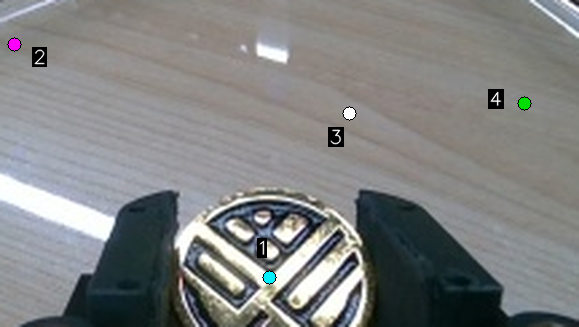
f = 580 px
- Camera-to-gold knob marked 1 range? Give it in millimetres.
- about 84 millimeters
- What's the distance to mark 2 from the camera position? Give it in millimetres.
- about 171 millimeters
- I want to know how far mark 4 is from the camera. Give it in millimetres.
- about 171 millimeters
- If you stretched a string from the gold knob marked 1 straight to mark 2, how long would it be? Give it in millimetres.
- about 130 millimeters
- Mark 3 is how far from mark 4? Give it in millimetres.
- about 49 millimeters
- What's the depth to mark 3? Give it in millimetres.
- about 164 millimeters
